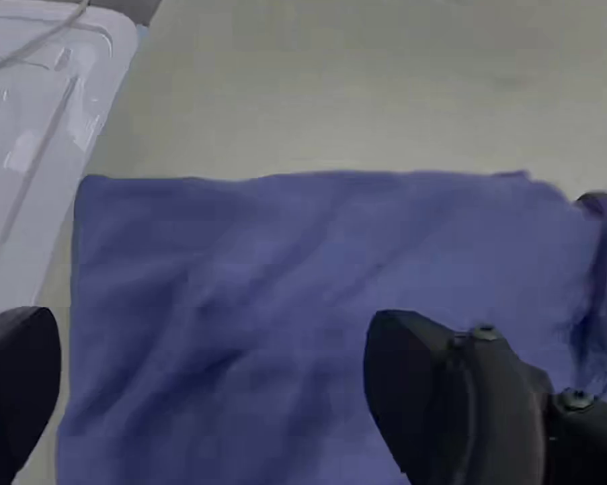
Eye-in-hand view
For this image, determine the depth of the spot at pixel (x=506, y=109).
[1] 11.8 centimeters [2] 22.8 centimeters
[2]
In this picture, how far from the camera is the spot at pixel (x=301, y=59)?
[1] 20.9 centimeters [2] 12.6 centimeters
[1]
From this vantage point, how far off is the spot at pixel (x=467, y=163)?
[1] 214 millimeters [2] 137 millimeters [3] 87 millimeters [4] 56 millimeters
[1]
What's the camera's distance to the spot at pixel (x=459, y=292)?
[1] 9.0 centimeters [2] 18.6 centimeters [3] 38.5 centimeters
[2]
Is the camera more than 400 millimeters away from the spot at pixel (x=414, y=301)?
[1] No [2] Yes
[1]
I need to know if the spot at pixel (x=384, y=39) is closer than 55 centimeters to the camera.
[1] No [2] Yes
[2]
